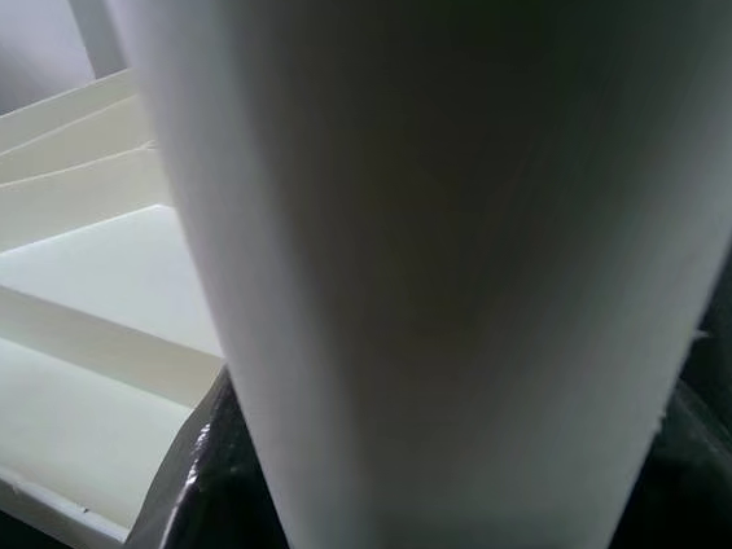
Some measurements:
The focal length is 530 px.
1. Is the point at (73, 424) more in the foreground than the point at (209, 425)? Yes or no?
no
2. Now find how far the point at (209, 425) is from the point at (553, 210). Give it in centimetres.
4.6
3. How far away does the point at (23, 381) sit from the point where this was shot? Give it in centimetres.
19.9
4. Checking: how far is the point at (553, 210) from my camera right now? Give it in centimetres.
4.4
5. Do you think the point at (420, 87) or the point at (88, 386) is closer to the camera?
point at (420, 87)
6. The point at (73, 424) and the point at (88, 386): distance? Give it in centimetres.
1.8
7. Depth estimate for the point at (92, 417), please. Give it in centimetres.
18.4
